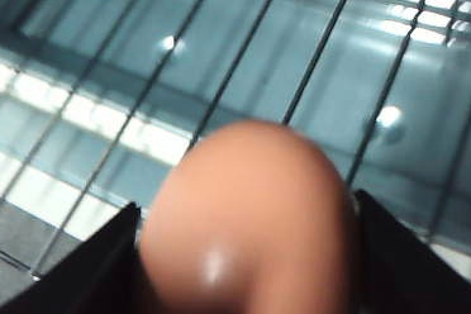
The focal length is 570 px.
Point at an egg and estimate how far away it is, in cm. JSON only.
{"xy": [248, 285], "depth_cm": 9.1}
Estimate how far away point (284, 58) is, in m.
0.24
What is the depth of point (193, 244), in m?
0.10
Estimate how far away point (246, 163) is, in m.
0.10
